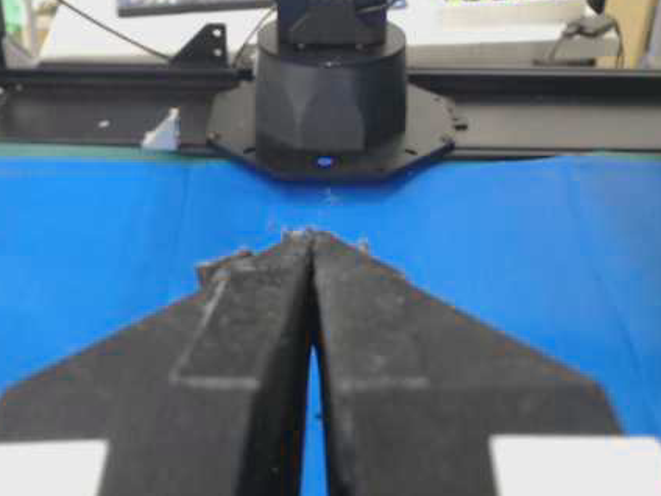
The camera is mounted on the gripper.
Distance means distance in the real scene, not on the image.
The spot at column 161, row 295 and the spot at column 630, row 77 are 51.6 centimetres apart.
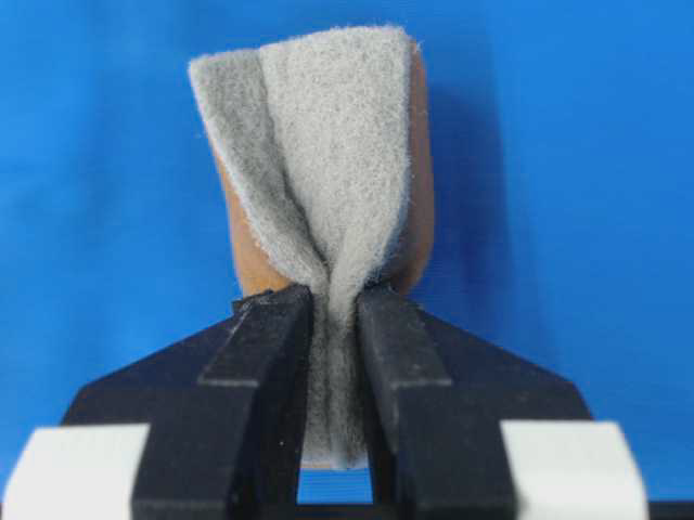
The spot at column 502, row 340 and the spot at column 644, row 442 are 4.3 centimetres apart.
